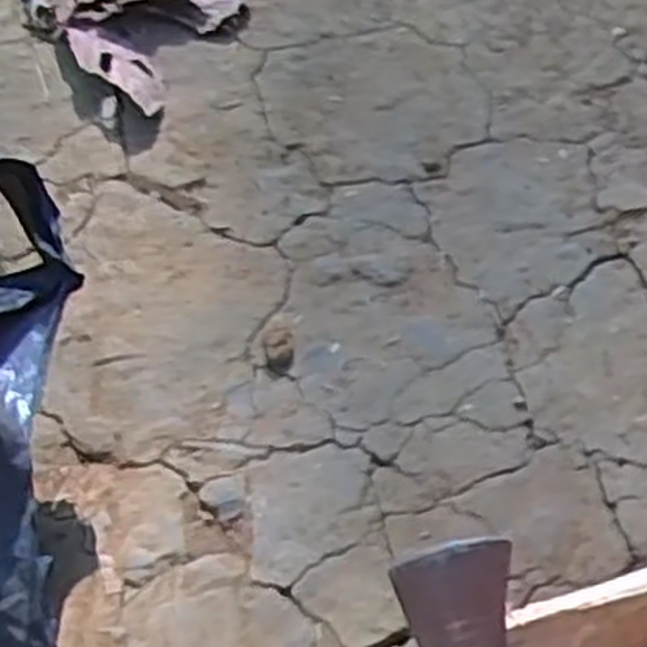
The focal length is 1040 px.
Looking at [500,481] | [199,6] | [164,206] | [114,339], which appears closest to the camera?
[500,481]

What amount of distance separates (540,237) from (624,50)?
0.166m

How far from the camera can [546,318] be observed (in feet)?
1.817

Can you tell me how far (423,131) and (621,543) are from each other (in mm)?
279

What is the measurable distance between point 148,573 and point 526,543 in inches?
6.81

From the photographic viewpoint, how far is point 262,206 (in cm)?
60.9

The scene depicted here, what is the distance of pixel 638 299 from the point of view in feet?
1.816

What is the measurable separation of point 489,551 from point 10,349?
22.4 cm

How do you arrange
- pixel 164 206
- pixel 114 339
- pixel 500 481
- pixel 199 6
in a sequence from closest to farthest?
pixel 500 481, pixel 114 339, pixel 164 206, pixel 199 6

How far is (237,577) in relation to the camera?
0.480 metres

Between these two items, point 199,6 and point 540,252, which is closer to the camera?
point 540,252

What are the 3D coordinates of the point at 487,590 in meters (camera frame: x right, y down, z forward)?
(0.063, 0.101, 0.399)

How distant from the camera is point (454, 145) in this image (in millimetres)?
627

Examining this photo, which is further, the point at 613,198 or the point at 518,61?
the point at 518,61

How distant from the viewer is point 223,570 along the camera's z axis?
48.4 centimetres

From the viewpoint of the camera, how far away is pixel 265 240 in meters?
0.596

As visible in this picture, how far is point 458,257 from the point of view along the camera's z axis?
583mm

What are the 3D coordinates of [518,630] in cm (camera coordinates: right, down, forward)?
(7.7, 12.1, 41.3)

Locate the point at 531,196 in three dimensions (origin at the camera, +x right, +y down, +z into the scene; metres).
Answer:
(0.121, -0.074, 0.602)

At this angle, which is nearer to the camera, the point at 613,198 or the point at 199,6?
the point at 613,198

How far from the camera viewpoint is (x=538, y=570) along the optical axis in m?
0.474

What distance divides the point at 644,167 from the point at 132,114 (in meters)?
0.314

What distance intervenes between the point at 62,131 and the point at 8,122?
0.114ft
